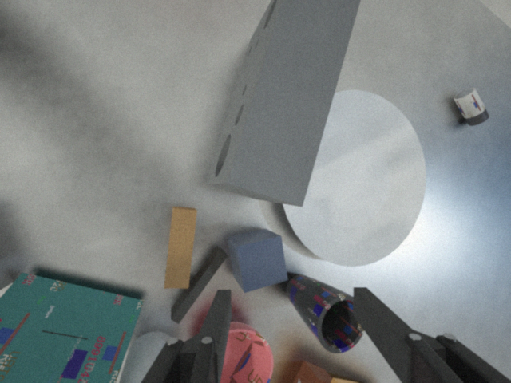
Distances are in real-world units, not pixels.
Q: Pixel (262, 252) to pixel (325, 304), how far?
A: 73 mm
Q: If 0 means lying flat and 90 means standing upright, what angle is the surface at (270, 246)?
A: 0°
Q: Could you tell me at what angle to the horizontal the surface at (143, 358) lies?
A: 89°
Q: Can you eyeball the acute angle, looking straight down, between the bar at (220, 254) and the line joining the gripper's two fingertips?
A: 51°
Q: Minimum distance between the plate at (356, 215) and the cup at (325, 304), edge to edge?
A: 25 mm
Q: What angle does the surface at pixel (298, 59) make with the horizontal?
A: 0°
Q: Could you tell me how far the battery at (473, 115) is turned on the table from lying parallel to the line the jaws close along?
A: 49°
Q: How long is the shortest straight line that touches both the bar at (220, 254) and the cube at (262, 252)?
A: 6 mm
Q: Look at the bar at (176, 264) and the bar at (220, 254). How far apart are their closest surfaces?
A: 4 mm
